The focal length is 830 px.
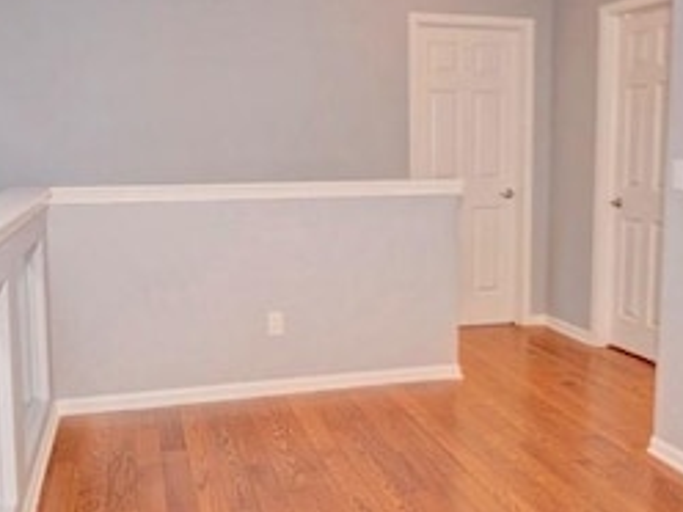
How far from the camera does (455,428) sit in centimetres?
354

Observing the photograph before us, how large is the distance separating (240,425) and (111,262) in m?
0.93

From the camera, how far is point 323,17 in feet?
16.0

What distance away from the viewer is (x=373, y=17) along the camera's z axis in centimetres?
494

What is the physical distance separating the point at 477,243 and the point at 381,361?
1.53m

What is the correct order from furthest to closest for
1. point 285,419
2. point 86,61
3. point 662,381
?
point 86,61, point 285,419, point 662,381

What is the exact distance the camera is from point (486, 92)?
5271 mm

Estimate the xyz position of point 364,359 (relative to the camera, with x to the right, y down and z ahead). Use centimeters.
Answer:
(13, 51, 415)

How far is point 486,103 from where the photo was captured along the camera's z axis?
5.28m

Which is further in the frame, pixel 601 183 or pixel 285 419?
pixel 601 183

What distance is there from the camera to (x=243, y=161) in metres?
4.89

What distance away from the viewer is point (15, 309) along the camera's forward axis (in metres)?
2.92

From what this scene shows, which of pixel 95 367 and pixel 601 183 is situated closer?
pixel 95 367

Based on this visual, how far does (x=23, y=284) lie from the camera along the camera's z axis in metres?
3.19

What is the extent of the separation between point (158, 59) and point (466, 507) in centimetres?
309

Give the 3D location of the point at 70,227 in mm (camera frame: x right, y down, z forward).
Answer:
(-1182, -135, 3753)

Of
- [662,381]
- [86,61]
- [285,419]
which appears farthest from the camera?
[86,61]

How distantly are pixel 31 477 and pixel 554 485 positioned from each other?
5.96 feet

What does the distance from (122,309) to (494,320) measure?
2.60 meters

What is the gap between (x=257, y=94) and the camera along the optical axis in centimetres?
485

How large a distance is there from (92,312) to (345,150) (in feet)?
6.16

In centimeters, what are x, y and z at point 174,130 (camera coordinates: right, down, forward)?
(-93, -72, 477)
